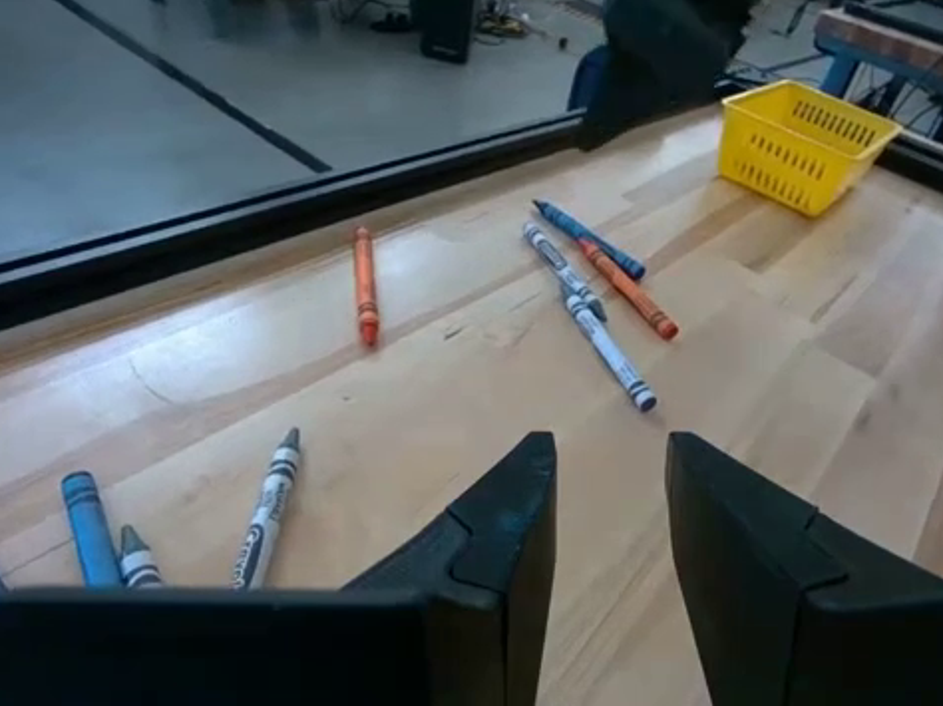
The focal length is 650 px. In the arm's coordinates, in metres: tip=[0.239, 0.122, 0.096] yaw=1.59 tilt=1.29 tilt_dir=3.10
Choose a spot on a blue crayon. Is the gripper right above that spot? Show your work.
Blue crayon: pixel (92, 539)
Where the gripper would land: below the image
Offset right in the image ≈ -0.128 m
Offset up in the image ≈ 0.040 m
Image right, in the arm's axes = (cos(yaw), sin(yaw)) = (cos(1.59), sin(1.59)) = (-0.019, 1.000)
Image up, in the arm's axes = (-sin(yaw), cos(yaw)) = (-1.000, -0.019)
Move = offset right × image right + offset up × image up = -0.128 × (-0.019, 1.000) + 0.040 × (-1.000, -0.019) = (-0.038, -0.129) m
Target = tip + move = (0.239, 0.122) + (-0.038, -0.129) = (0.201, -0.007) m
Length of the move = √((-0.038)² + (-0.129)²) = 0.134 m
Lined up (within 0.02 m)? 0.134 ≥ 0.02, so no
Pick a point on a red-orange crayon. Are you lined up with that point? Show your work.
Red-orange crayon: pixel (601, 261)
Where the gripper would land: below the image
Offset right in the image ≈ 0.033 m
Offset up in the image ≈ 0.251 m
Image right, in the arm's axes = (cos(yaw), sin(yaw)) = (cos(1.59), sin(1.59)) = (-0.019, 1.000)
Image up, in the arm's axes = (-sin(yaw), cos(yaw)) = (-1.000, -0.019)
Move = offset right × image right + offset up × image up = 0.033 × (-0.019, 1.000) + 0.251 × (-1.000, -0.019) = (-0.252, 0.028) m
Target = tip + move = (0.239, 0.122) + (-0.252, 0.028) = (-0.013, 0.150) m
Length of the move = √((-0.252)² + 0.028²) = 0.254 m
Lined up (within 0.02 m)? 0.254 ≥ 0.02, so no
